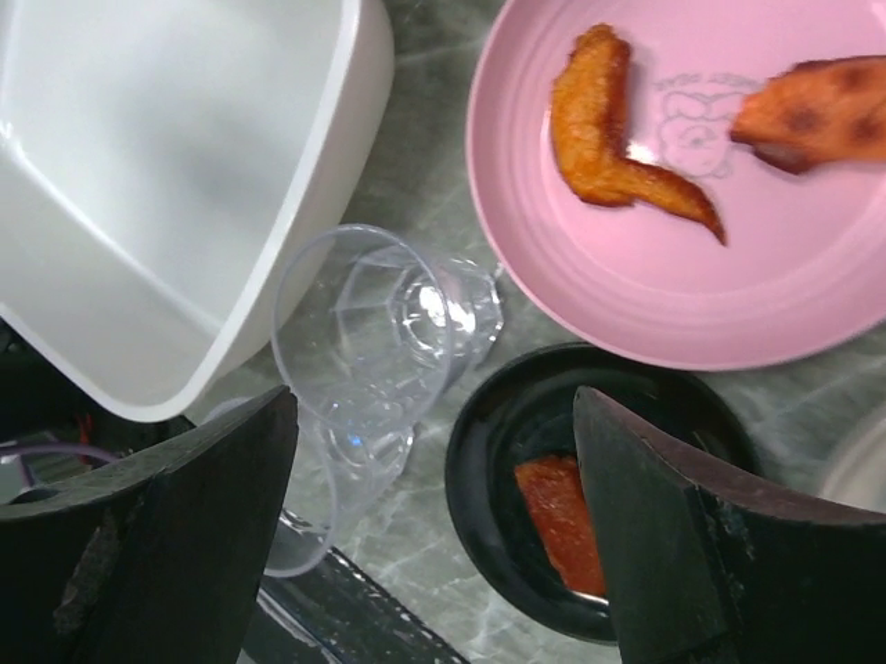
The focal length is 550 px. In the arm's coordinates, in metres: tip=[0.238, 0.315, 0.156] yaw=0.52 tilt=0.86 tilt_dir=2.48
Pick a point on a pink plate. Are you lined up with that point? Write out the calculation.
Pink plate: pixel (638, 280)
Where the gripper would land if lowered straight down: (545, 344)
Gap right in the picture ≈ 0.039 m
Gap up in the picture ≈ 0.030 m
Picture right, in the arm's axes = (cos(yaw), sin(yaw)) = (cos(0.52), sin(0.52)) = (0.868, 0.497)
Picture up, in the arm's axes = (-sin(yaw), cos(yaw)) = (-0.497, 0.868)
Move = gap right × picture right + gap up × picture up = 0.039 × (0.868, 0.497) + 0.030 × (-0.497, 0.868) = (0.019, 0.045) m
Goal = tip + move = (0.238, 0.315) + (0.019, 0.045) = (0.257, 0.360) m
Length of the move = √(0.019² + 0.045²) = 0.049 m
Lined up (within 0.02 m)? 0.049 ≥ 0.02, so no
